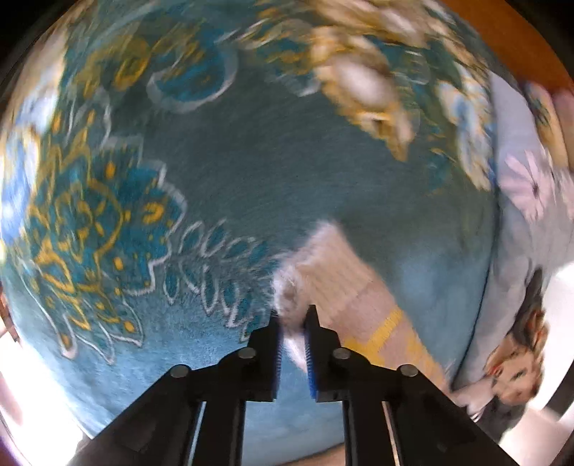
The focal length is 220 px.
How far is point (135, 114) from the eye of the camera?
0.331ft

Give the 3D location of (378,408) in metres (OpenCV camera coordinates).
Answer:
(0.026, 0.048, 0.049)

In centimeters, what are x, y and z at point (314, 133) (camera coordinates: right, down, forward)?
(1.8, -8.7, 15.1)

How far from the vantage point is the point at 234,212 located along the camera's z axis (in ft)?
0.458

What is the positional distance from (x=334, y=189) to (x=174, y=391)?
161mm

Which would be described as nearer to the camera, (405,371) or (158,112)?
(405,371)

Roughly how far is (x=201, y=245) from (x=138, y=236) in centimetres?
4.4

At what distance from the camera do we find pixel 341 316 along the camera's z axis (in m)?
0.142

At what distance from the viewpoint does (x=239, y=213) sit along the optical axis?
141 millimetres

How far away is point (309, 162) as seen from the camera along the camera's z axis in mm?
153

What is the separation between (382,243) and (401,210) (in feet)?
0.133

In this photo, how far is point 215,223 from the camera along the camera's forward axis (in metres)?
0.136

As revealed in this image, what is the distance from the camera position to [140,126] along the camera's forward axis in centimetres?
10.5

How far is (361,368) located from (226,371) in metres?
0.048

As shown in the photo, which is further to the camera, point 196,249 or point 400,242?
point 400,242

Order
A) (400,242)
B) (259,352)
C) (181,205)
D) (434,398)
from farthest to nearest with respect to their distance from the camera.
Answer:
(400,242)
(181,205)
(259,352)
(434,398)

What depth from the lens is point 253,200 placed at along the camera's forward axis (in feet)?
0.469

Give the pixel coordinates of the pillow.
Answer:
(527, 222)

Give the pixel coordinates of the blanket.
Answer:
[251,161]
